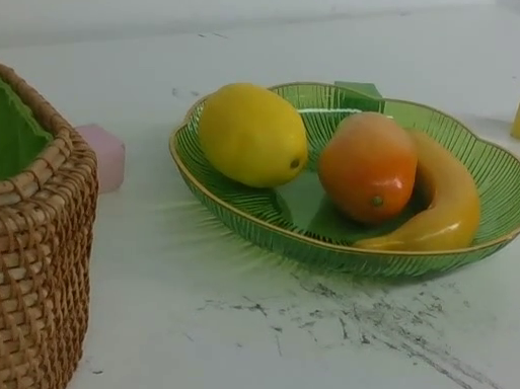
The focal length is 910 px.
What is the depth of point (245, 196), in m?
0.620
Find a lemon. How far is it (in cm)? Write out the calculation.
Position in the image: (252, 139)
Edges: (200, 118), (308, 154)
Apparent size = √((308 - 200)² + (154 - 118)²) = 114 px
Actual size ≈ 7.5 cm
Depth = focal length × actual size / apparent size = 910 × 7.5 / 114 = 59.9 cm
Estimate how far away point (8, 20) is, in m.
0.808
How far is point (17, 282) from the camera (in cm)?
35.3
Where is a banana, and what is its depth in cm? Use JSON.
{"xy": [442, 225], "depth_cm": 56.1}
